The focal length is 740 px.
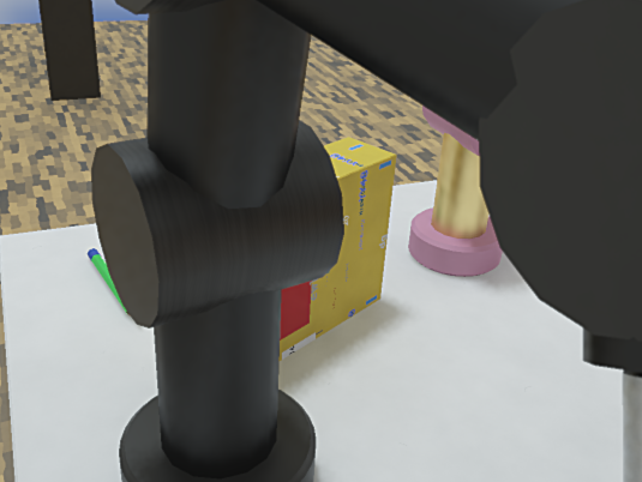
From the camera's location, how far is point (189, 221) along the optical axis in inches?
13.87

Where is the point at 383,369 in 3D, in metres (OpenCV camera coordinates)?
(0.052, 0.108, 0.614)

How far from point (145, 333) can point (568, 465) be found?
358mm

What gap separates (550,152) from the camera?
0.719 feet

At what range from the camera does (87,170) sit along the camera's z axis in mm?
2796

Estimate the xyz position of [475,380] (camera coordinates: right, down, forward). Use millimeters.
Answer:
(128, 116, 607)

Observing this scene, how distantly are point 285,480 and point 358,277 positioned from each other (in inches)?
9.41

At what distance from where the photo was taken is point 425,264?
75.8cm

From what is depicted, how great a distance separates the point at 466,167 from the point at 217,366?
385 mm

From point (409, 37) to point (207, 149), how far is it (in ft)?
0.432

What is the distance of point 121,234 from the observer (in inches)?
15.14

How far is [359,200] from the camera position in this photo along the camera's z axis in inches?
24.28

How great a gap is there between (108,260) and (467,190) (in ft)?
1.335

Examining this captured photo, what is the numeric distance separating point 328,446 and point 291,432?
1.97 inches

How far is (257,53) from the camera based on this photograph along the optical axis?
317 millimetres

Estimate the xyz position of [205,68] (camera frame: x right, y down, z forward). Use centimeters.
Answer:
(-5.0, -7.4, 31.8)

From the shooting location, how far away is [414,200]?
2.963ft

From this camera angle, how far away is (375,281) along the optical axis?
0.686 m
